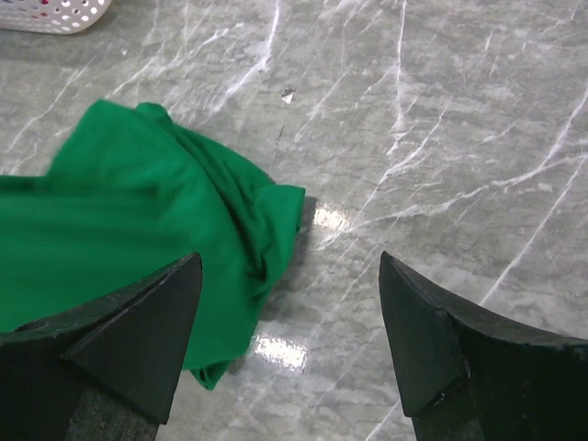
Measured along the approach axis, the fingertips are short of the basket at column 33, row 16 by 259 millimeters.
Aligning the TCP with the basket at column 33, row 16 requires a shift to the left.
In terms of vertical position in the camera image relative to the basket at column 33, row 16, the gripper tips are further down.
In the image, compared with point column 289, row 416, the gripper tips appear higher.
